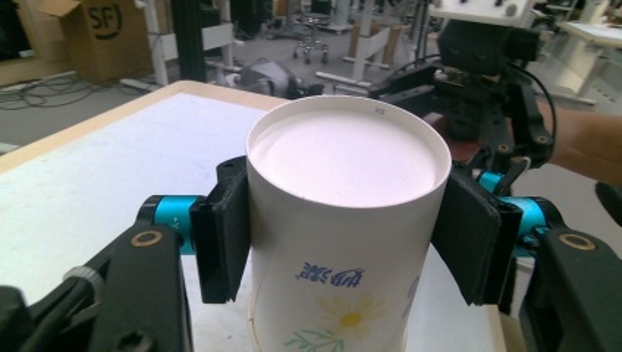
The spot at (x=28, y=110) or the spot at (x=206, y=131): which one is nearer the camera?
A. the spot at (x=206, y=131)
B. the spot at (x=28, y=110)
A
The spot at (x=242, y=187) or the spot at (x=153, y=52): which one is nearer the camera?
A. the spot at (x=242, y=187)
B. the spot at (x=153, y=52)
A
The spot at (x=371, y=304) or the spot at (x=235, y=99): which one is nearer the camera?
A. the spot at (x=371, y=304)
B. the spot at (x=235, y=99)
A
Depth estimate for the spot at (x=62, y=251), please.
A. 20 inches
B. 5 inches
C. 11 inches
C
